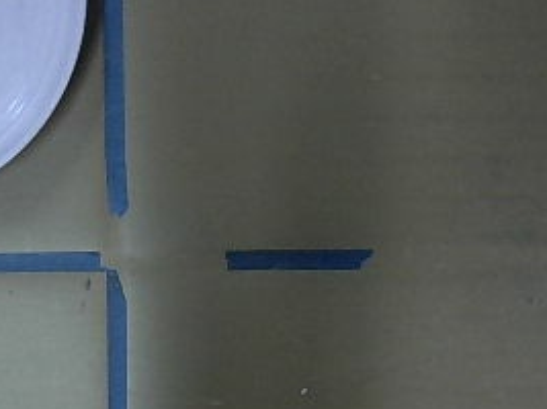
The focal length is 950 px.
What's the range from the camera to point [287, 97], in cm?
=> 48.2
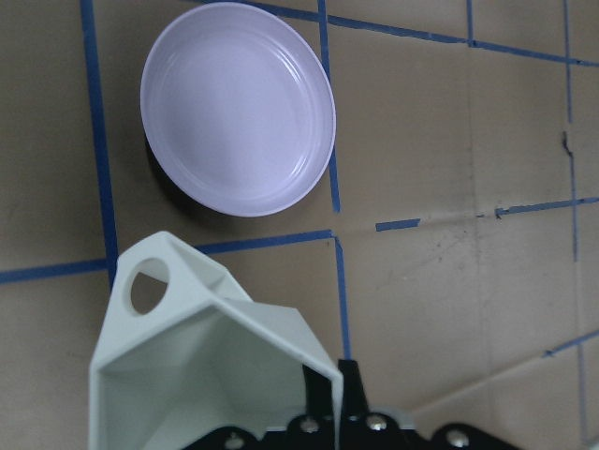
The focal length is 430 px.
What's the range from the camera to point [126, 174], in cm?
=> 38.3
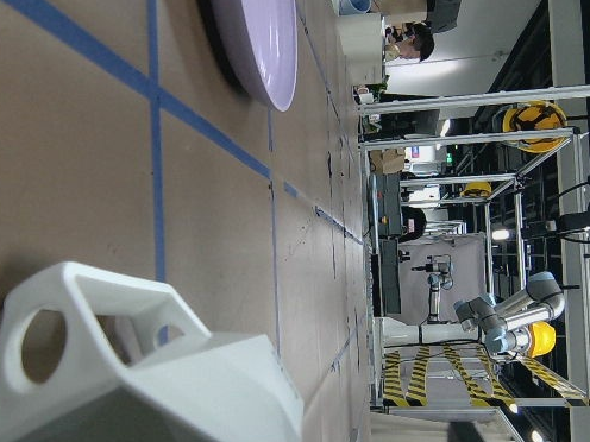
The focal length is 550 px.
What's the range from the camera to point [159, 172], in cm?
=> 24.9
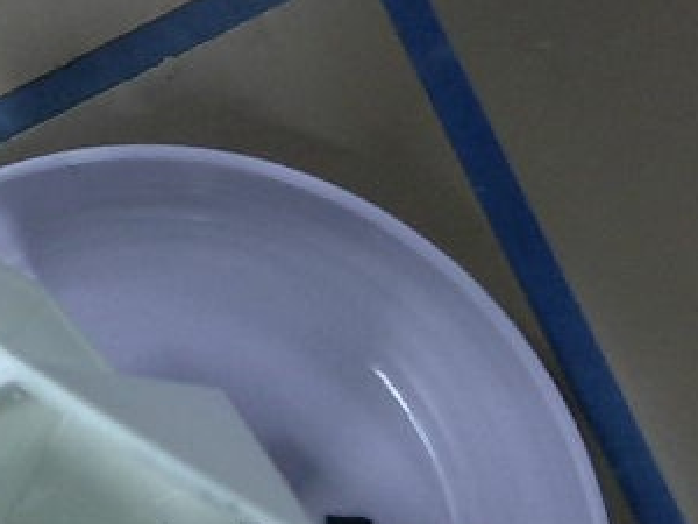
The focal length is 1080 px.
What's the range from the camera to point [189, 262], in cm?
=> 24.3
